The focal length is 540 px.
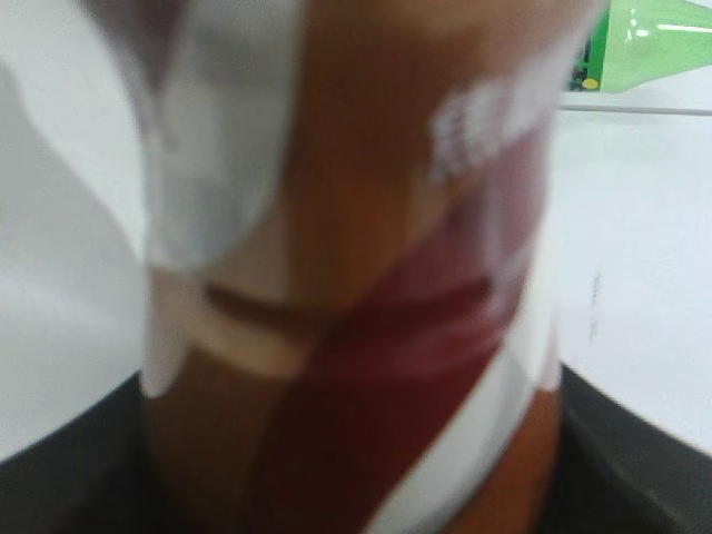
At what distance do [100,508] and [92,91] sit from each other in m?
0.142

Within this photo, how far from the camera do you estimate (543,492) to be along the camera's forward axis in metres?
0.080

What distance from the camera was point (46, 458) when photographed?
0.070 metres

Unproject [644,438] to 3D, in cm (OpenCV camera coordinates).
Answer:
(3.9, 2.6, 7.5)

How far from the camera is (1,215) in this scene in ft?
0.483

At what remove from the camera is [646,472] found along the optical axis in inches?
2.61

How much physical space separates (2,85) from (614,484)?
0.163 metres

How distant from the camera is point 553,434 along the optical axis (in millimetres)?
78

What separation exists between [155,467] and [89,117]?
0.418ft

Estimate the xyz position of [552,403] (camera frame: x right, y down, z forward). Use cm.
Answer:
(3.0, 2.4, 8.5)

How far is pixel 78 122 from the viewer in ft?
0.536

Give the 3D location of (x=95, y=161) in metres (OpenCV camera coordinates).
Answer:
(-0.081, -0.026, 0.168)

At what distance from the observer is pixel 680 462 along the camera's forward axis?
6.9 centimetres

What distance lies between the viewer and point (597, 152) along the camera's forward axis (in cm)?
34.1

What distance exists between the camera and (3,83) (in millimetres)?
145

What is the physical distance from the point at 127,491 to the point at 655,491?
60 mm
